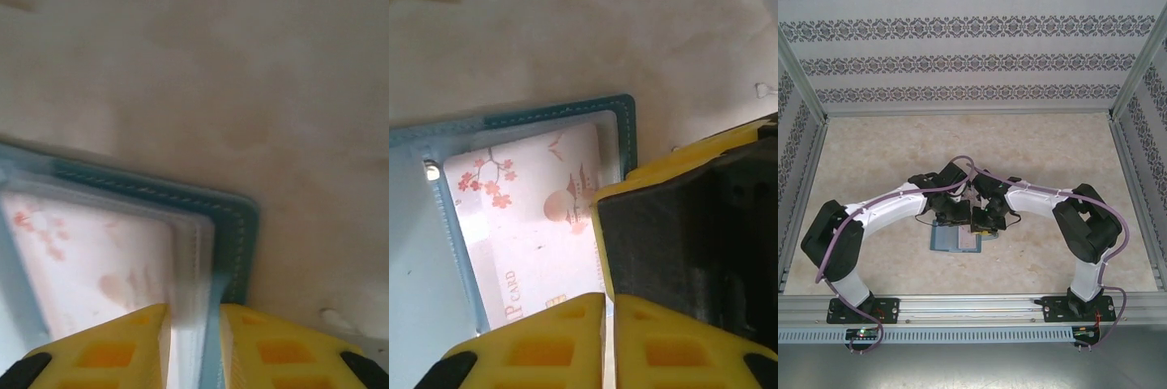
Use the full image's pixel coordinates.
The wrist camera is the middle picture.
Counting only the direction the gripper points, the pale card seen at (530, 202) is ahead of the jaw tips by 2.1 in.
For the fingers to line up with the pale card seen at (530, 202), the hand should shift 1.1 in to the left.
